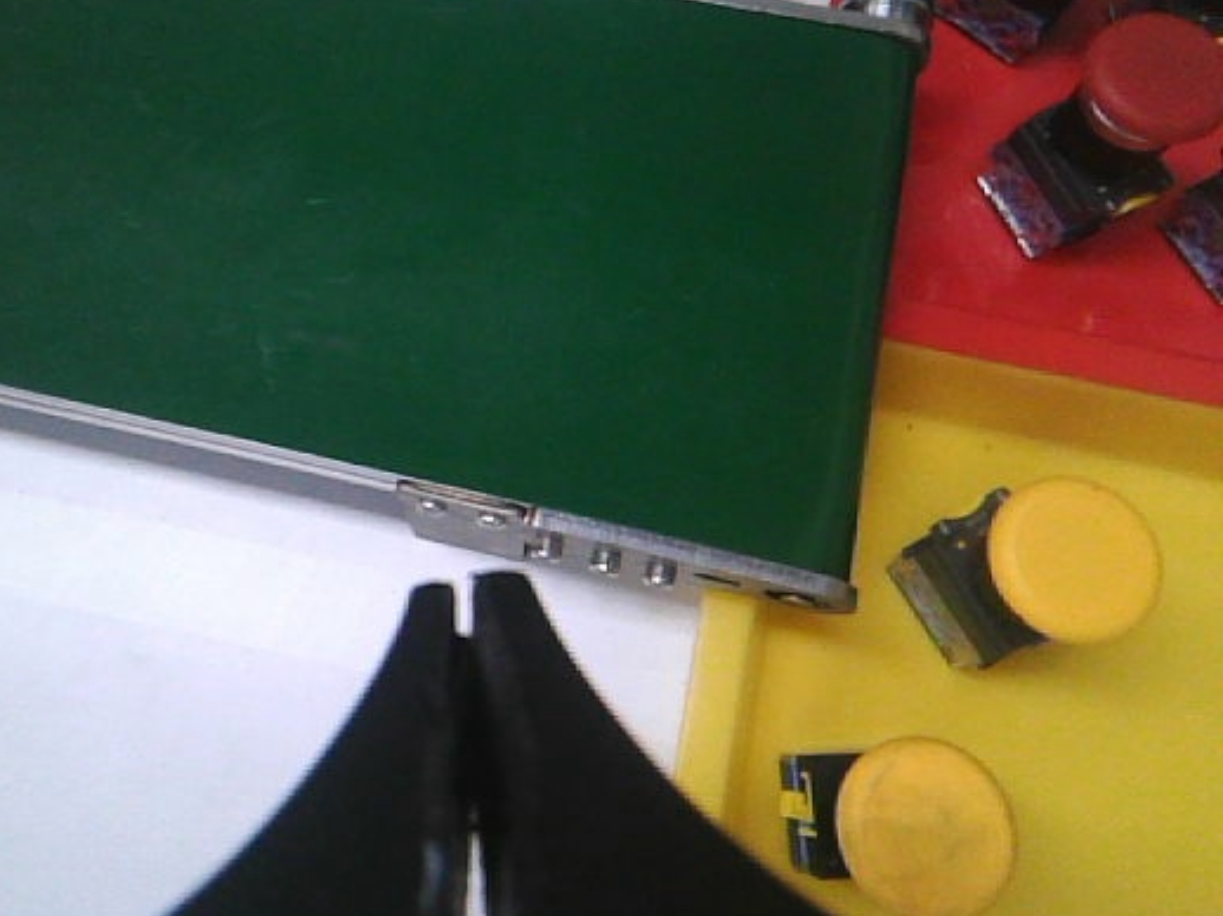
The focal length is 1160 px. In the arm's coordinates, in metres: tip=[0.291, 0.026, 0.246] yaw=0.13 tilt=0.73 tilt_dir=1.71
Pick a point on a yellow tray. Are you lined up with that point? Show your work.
Yellow tray: pixel (1099, 740)
Going straight down, the gripper lands at: (497, 751)
Offset right in the image ≈ 0.167 m
Offset up in the image ≈ 0.003 m
Image right, in the arm's axes = (cos(yaw), sin(yaw)) = (cos(0.13), sin(0.13)) = (0.992, 0.130)
Image up, in the arm's axes = (-sin(yaw), cos(yaw)) = (-0.130, 0.992)
Move = offset right · image right + offset up · image up = 0.167 · (0.992, 0.130) + 0.003 · (-0.130, 0.992) = (0.165, 0.025) m
New position = tip + move = (0.291, 0.026) + (0.165, 0.025) = (0.456, 0.051) m
Length of the move = √(0.165² + 0.025²) = 0.167 m
Lined up (within 0.02 m)? 0.167 ≥ 0.02, so no
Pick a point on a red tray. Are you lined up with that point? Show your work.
Red tray: pixel (1110, 310)
Going straight down, the gripper lands at: (497, 751)
Offset right in the image ≈ 0.192 m
Offset up in the image ≈ 0.129 m
Image right, in the arm's axes = (cos(yaw), sin(yaw)) = (cos(0.13), sin(0.13)) = (0.992, 0.130)
Image up, in the arm's axes = (-sin(yaw), cos(yaw)) = (-0.130, 0.992)
Move = offset right · image right + offset up · image up = 0.192 · (0.992, 0.130) + 0.129 · (-0.130, 0.992) = (0.174, 0.153) m
New position = tip + move = (0.291, 0.026) + (0.174, 0.153) = (0.465, 0.179) m
Length of the move = √(0.174² + 0.153²) = 0.232 m
Lined up (within 0.02 m)? 0.232 ≥ 0.02, so no
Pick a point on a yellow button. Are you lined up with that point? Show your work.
Yellow button: pixel (1073, 555)
Going straight down, the gripper lands at: (497, 751)
Offset right in the image ≈ 0.133 m
Offset up in the image ≈ 0.040 m
Image right, in the arm's axes = (cos(yaw), sin(yaw)) = (cos(0.13), sin(0.13)) = (0.992, 0.130)
Image up, in the arm's axes = (-sin(yaw), cos(yaw)) = (-0.130, 0.992)
Move = offset right · image right + offset up · image up = 0.133 · (0.992, 0.130) + 0.040 · (-0.130, 0.992) = (0.127, 0.057) m
New position = tip + move = (0.291, 0.026) + (0.127, 0.057) = (0.418, 0.083) m
Length of the move = √(0.127² + 0.057²) = 0.139 m
Lined up (within 0.02 m)? 0.139 ≥ 0.02, so no
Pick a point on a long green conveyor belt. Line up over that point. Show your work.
Long green conveyor belt: pixel (527, 239)
Going straight down, the gripper lands at: (497, 751)
Offset right in the image ≈ 0.012 m
Offset up in the image ≈ 0.127 m
Image right, in the arm's axes = (cos(yaw), sin(yaw)) = (cos(0.13), sin(0.13)) = (0.992, 0.130)
Image up, in the arm's axes = (-sin(yaw), cos(yaw)) = (-0.130, 0.992)
Move = offset right · image right + offset up · image up = 0.012 · (0.992, 0.130) + 0.127 · (-0.130, 0.992) = (-0.005, 0.128) m
New position = tip + move = (0.291, 0.026) + (-0.005, 0.128) = (0.286, 0.154) m
Length of the move = √((-0.005)² + 0.128²) = 0.128 m
Already lined up (within 0.02 m)? 0.128 ≥ 0.02, so no
